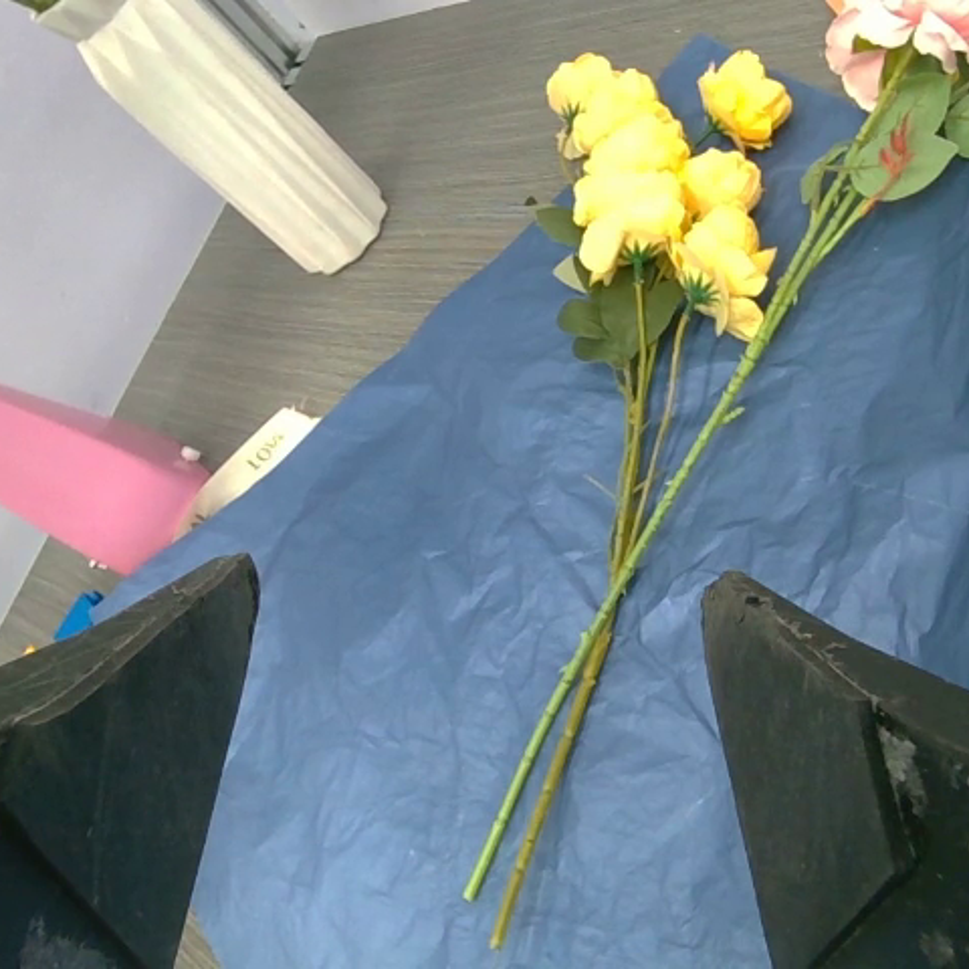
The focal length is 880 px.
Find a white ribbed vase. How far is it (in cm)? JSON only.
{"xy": [174, 69], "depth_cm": 51.2}
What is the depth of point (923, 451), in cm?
33.3
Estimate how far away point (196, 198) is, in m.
0.87
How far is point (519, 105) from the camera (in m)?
0.61
